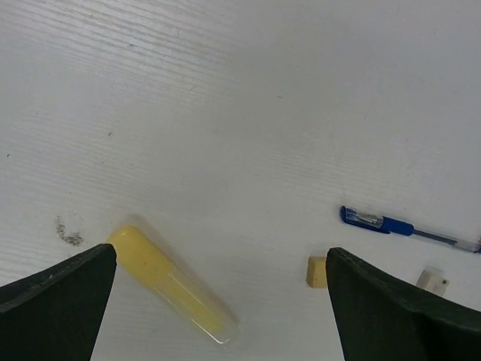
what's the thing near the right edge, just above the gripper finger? it looks like a blue pen with a clear or whitish section toward one end.
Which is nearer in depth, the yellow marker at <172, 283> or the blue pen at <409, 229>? yellow marker
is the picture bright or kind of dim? it's kind of dim, with soft, greyish lighting.
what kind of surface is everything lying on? it's a flat, pale grey or whitish surface with faint lines and a few dark marks on it.
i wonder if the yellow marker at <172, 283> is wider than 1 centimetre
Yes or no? yes
